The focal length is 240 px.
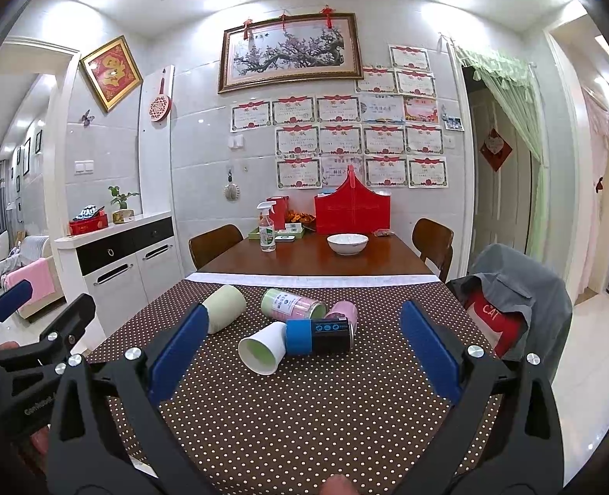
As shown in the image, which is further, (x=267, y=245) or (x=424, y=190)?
(x=424, y=190)

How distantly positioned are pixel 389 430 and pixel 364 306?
34.6 cm

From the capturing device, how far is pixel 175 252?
166.2cm

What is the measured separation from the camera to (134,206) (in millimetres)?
1561

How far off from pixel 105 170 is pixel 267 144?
121.8 centimetres

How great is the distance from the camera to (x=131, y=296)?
118.4 cm

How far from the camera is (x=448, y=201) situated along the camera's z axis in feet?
4.479

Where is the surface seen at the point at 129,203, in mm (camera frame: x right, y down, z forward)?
(-1386, -327, 1507)

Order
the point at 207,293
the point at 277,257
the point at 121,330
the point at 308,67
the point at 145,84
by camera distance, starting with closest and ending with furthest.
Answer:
the point at 121,330 → the point at 207,293 → the point at 277,257 → the point at 308,67 → the point at 145,84

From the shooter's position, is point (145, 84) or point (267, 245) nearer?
point (267, 245)

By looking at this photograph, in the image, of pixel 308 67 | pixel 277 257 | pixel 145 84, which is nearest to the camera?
pixel 277 257

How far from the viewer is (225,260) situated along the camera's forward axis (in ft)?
3.138

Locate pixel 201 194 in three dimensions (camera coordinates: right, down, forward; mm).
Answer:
(-741, -374, 1578)

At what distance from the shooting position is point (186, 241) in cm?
169.9

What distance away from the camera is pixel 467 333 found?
0.390 m

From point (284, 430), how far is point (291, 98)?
160.5 centimetres

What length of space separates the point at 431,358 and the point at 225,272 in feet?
2.668

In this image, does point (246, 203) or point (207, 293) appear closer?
point (207, 293)

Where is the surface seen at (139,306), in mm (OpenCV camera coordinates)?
(-1059, 397, 1245)

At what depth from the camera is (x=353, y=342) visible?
0.435m

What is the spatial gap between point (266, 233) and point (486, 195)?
2272mm

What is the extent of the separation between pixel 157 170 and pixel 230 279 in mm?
1387

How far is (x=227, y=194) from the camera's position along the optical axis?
1553mm
